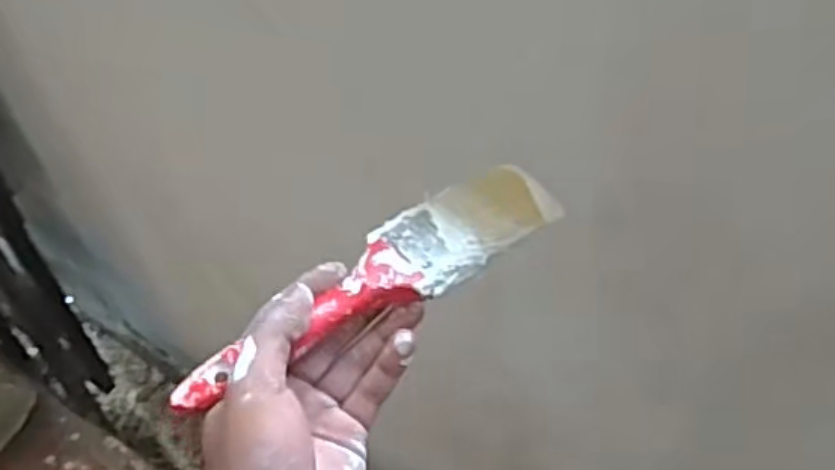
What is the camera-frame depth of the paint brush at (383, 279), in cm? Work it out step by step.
Opposite edges: (170, 403), (538, 181)
Physical size across the view ≈ 21.1 cm
Size in the image = √((538 − 170)² + (403 − 181)²) = 430 px
Focal length ≈ 850 px
Depth = focal length × physical size ÷ size in the image = 850 × 21.1 ÷ 430 = 41.7 cm
